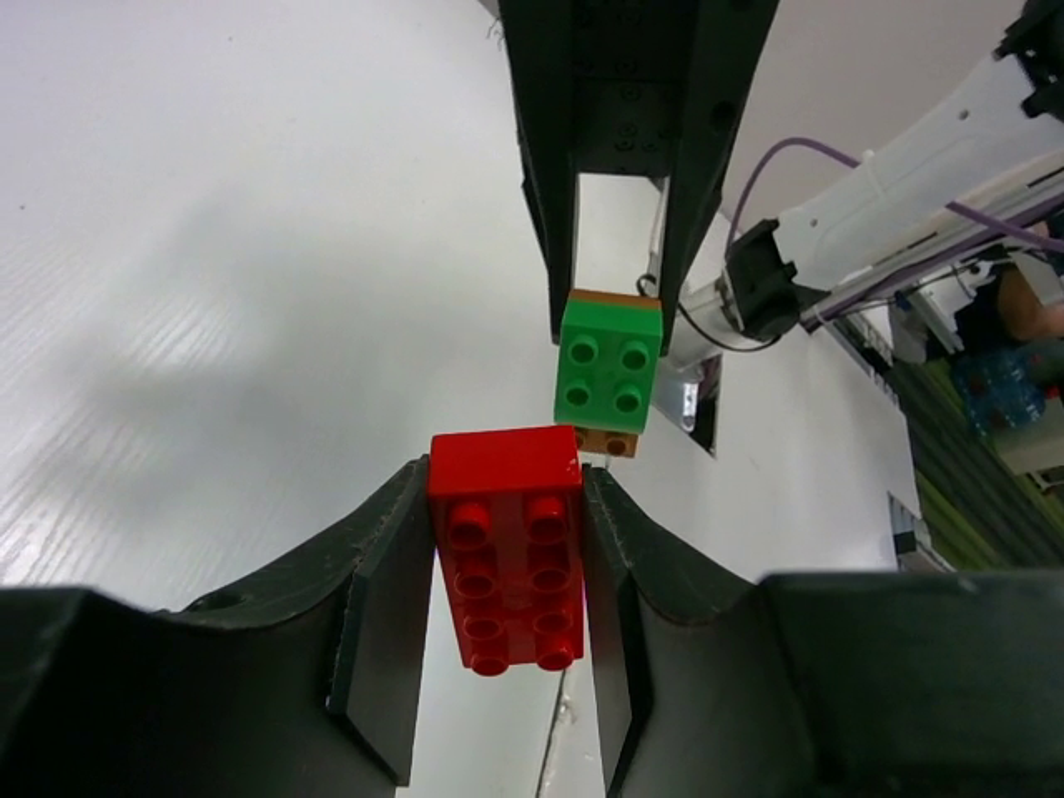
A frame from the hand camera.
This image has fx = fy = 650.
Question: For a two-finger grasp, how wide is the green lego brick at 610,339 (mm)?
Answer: approx. 30 mm

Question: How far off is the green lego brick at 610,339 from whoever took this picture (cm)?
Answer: approx. 20.5 cm

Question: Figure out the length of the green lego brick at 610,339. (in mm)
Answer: approx. 42 mm

